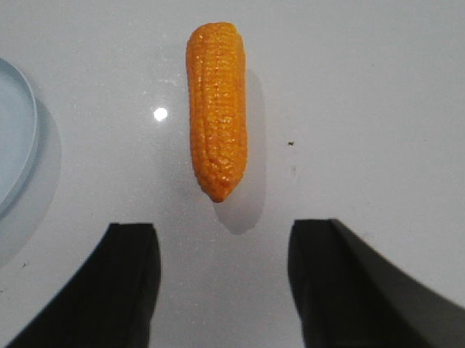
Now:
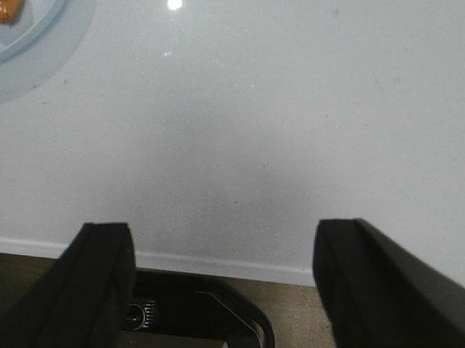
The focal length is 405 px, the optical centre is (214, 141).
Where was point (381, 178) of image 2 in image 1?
out of view
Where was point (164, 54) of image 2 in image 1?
hidden
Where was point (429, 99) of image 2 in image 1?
[401, 255]
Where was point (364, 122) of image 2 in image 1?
hidden
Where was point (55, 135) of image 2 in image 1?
[11, 328]
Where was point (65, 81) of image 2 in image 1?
[24, 265]
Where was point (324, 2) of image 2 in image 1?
[281, 160]
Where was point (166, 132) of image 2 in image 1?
hidden
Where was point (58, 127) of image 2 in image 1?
[15, 318]
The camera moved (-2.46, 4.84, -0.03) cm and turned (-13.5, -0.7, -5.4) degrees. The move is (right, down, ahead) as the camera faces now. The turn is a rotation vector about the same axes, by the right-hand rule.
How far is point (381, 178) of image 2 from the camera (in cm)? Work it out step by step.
In image 1: out of view, so can't triangulate
Depth by eye ≈ 26.3 cm
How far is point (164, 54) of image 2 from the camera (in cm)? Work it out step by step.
In image 1: hidden, so can't triangulate
Depth by eye ≈ 29.6 cm
